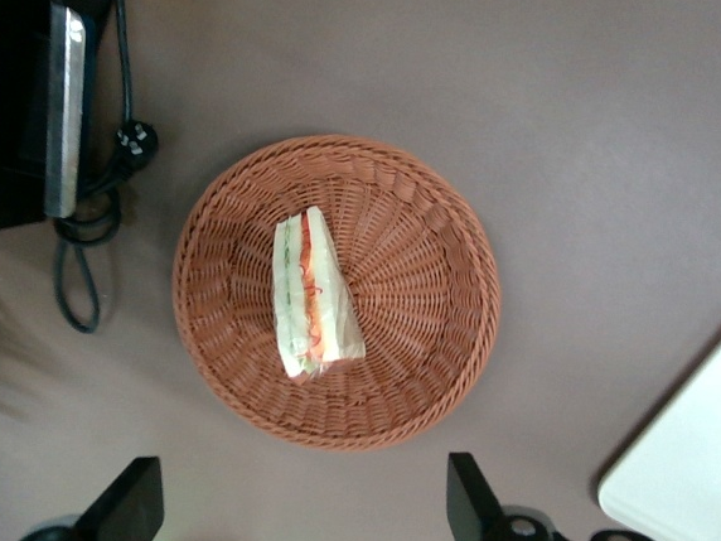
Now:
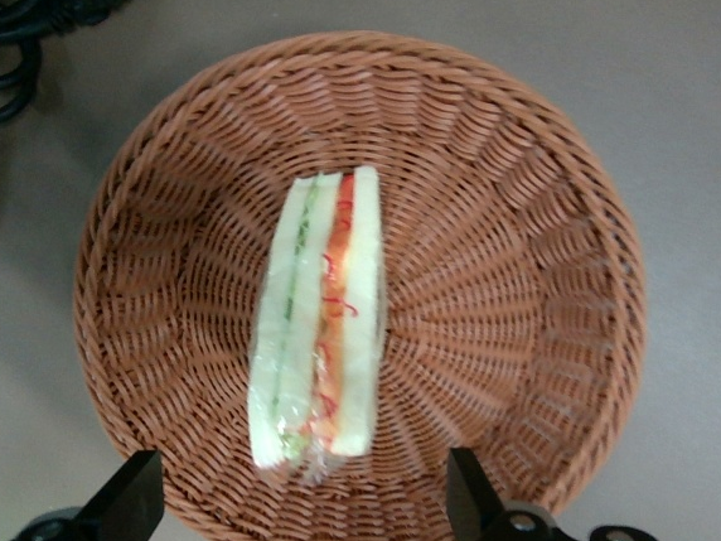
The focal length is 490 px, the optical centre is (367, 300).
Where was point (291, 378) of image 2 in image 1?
[296, 331]
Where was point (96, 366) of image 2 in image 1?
[199, 358]
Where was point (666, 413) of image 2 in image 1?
[547, 298]
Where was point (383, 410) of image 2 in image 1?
[369, 342]
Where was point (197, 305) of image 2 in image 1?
[244, 311]
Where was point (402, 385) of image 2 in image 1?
[375, 324]
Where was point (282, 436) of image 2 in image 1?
[298, 360]
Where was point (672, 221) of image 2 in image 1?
[509, 180]
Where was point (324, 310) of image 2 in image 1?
[306, 294]
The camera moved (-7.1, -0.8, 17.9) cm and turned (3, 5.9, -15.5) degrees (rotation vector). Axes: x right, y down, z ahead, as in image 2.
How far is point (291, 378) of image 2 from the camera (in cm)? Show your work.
In image 1: (296, 331)
Lens distortion: small
Corrected for the turn = (296, 331) rotated by (-3, -5.9, 15.5) degrees = (234, 330)
Parallax in x = 234 - 291 = -57 px
Pixels from centre = 234 - 367 = -133 px
Depth = (focal length * move right - pixels from centre * move ahead) / parallax = (490 * (-7.1) - (-133) * 17.9) / (-57) = (-3479 - (-2380.7)) / (-57) = -1098.3 / (-57) = 19.3 cm
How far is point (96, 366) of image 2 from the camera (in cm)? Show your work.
In image 1: (199, 358)
Lens distortion: small
Corrected for the turn = (199, 358) rotated by (-3, -5.9, 15.5) degrees = (126, 331)
Parallax in y = 331 - 366 = -35 px
Pixels from centre = 331 - 300 = 31 px
Depth = (focal length * move down - pixels from centre * move ahead) / parallax = (490 * (-0.8) - 31 * 17.9) / (-35) = (-392 - 554.9) / (-35) = -946.9 / (-35) = 27.1 cm
